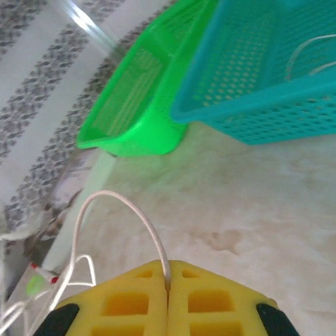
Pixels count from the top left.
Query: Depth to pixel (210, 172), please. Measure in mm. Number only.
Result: 376
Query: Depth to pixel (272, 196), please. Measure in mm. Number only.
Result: 289
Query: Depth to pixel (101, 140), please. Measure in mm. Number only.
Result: 454
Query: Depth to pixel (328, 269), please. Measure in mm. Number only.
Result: 217
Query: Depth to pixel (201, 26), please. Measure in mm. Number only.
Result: 447
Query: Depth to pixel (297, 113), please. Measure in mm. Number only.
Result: 247
